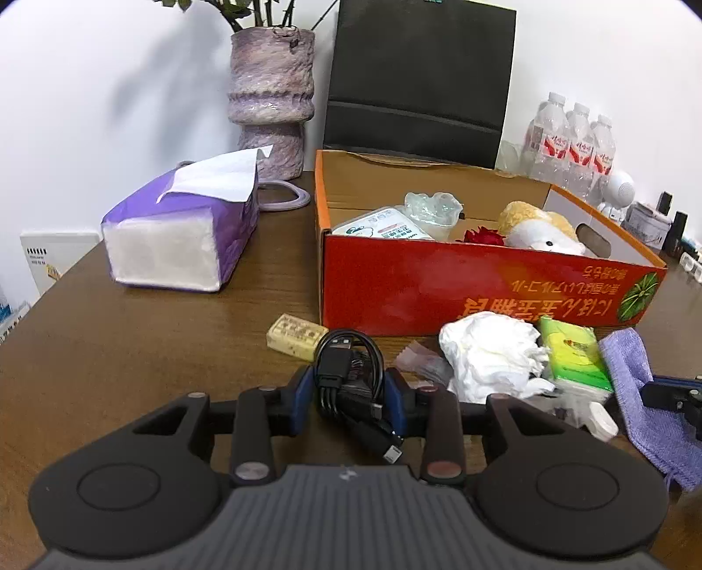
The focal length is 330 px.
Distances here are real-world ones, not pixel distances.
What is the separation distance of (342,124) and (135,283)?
34.1 centimetres

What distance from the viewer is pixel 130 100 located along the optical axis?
1.558 feet

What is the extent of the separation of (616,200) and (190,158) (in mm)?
875

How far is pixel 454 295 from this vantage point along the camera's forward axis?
19.4 cm

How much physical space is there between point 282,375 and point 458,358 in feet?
0.318

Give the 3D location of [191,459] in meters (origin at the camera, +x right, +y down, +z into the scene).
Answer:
(-0.034, 0.035, 0.058)

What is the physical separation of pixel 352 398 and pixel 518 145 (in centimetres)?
60.0

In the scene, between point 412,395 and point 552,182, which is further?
point 552,182

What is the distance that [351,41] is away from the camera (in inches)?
13.77

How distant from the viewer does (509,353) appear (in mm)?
164

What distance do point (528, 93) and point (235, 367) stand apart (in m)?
0.637

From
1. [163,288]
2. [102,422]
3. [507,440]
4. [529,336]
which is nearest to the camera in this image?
[507,440]

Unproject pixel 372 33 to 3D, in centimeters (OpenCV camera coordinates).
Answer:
(3.3, -36.0, 34.5)

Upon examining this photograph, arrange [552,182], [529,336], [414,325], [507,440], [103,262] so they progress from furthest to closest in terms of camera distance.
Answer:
[552,182] > [103,262] > [414,325] > [529,336] > [507,440]

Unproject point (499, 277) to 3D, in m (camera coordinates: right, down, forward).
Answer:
(0.093, -0.011, 0.187)

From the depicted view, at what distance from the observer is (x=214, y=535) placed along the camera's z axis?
3.9 centimetres

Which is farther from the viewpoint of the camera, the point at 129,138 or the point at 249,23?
the point at 129,138

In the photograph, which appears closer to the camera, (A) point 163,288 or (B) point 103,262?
(A) point 163,288

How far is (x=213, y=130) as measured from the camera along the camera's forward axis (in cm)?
52.7

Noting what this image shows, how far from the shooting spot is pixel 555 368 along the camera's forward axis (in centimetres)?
16.7

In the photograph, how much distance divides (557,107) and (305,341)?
59.7cm

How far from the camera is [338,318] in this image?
0.198 meters

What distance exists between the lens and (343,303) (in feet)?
0.627
